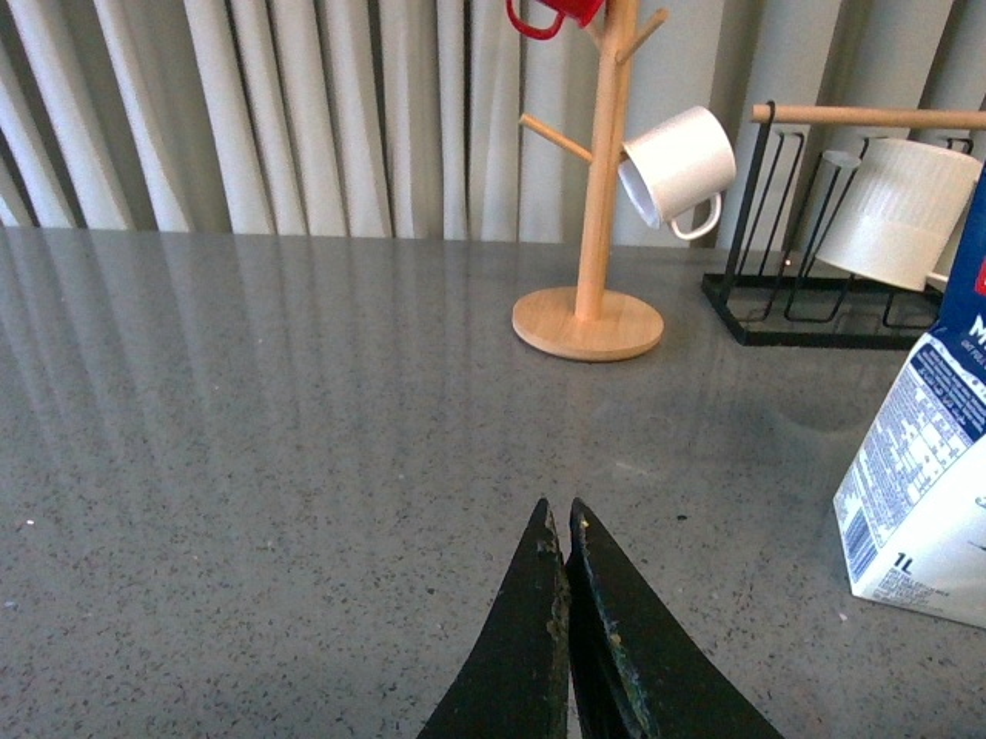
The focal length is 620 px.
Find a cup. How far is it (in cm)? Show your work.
Location: (680, 165)
Edges: (633, 205), (732, 152)
Size in pixels = √((732 - 633)² + (205 - 152)²) = 112 px
True size ≈ 8.3 cm
Depth = focal length · true size / size in pixels = 620 · 8.3 / 112 = 45.9 cm
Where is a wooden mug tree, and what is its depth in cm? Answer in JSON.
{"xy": [587, 322], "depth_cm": 51.2}
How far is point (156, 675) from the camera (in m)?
0.239
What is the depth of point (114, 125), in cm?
68.7
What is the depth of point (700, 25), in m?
0.593
